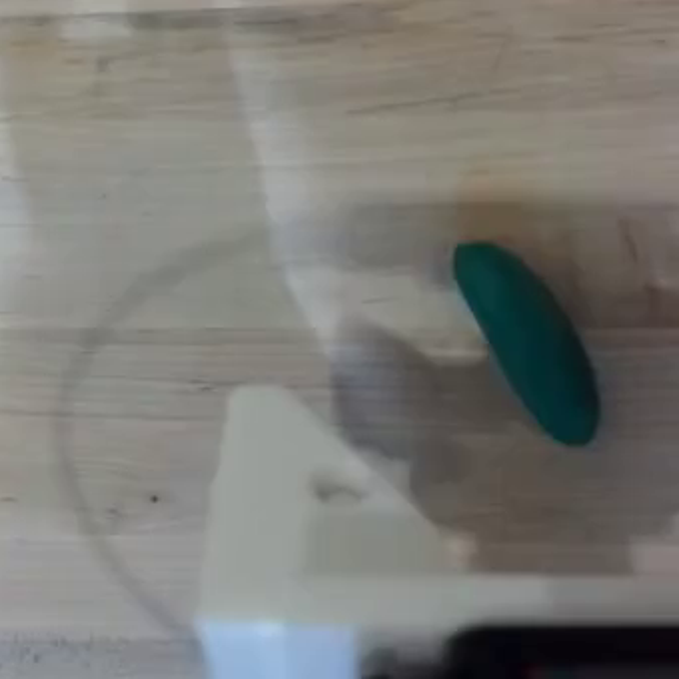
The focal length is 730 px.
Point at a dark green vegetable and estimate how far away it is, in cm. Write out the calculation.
Pixel: (528, 330)
Edge pixels: (483, 242), (586, 443)
Size in the image = sqrt((586 - 483)^2 + (443 - 242)^2) = 226 px
True size: about 9.1 cm
Distance from the camera = focal length * true size / size in the image = 730 * 9.1 / 226 = 29.4 cm
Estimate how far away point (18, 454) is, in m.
0.33
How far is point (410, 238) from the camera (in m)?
0.32
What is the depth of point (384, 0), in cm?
33.2
